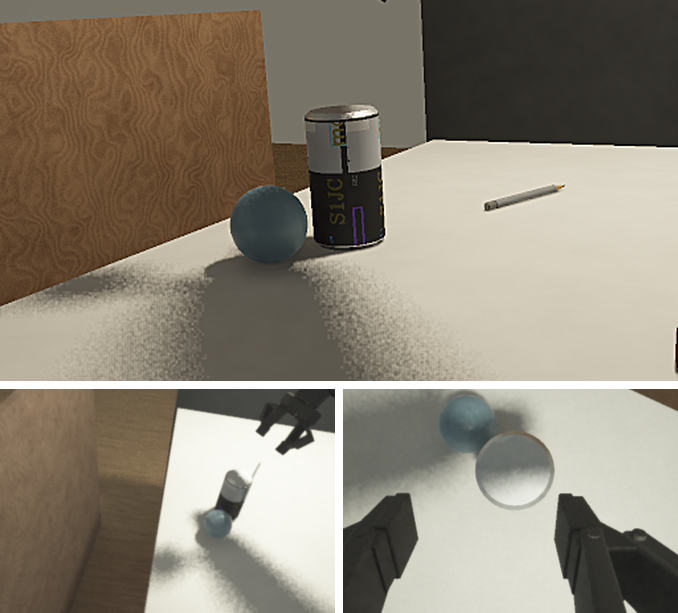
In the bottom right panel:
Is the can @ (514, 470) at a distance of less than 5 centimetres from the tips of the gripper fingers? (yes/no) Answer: no
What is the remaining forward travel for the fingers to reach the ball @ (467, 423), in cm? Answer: about 17.7 centimetres
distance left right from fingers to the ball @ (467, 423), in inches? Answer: left 1.3 inches
